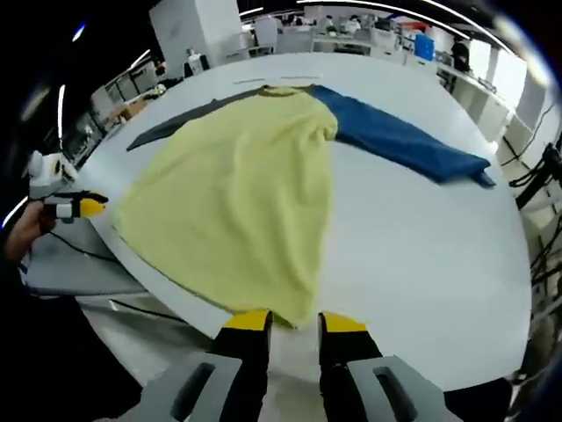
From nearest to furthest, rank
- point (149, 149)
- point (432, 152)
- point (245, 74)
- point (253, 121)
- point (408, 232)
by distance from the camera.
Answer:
point (408, 232), point (432, 152), point (253, 121), point (149, 149), point (245, 74)

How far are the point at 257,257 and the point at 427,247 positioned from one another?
0.502 ft

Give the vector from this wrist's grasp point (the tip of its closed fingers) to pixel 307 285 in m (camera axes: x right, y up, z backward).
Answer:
(0.001, 0.012, -0.006)

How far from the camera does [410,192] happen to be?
0.549ft

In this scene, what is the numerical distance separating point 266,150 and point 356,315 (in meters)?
0.209

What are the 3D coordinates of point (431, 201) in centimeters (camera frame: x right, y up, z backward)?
(15.1, 2.7, -15.8)

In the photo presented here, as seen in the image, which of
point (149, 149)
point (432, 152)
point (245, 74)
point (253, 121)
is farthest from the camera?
point (245, 74)

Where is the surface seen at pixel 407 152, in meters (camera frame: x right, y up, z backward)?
(0.152, 0.096, -0.194)

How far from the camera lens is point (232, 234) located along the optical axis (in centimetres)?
17.0

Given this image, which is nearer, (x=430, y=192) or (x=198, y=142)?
(x=430, y=192)

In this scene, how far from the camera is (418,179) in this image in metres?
0.174

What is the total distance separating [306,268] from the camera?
14.1 cm

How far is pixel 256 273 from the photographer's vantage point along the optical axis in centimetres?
14.7

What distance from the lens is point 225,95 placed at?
1.311 ft

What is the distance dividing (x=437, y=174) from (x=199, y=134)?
389 mm

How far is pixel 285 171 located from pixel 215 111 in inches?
11.61

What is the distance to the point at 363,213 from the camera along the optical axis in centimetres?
16.3

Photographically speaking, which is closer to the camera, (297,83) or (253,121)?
(253,121)

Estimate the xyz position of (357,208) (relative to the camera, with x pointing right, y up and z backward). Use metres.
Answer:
(0.063, 0.017, -0.167)

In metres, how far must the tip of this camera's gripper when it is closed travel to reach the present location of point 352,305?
0.036

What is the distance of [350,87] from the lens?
326 mm

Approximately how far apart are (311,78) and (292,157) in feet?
1.176

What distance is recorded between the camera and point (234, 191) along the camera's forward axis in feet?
0.648

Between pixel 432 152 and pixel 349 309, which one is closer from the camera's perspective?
pixel 349 309

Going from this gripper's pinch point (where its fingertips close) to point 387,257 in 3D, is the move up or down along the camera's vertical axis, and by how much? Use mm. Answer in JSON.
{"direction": "up", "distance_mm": 30}

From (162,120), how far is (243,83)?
11.42 inches

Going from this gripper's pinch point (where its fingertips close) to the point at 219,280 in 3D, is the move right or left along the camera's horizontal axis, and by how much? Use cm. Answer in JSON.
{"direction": "left", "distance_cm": 7.4}
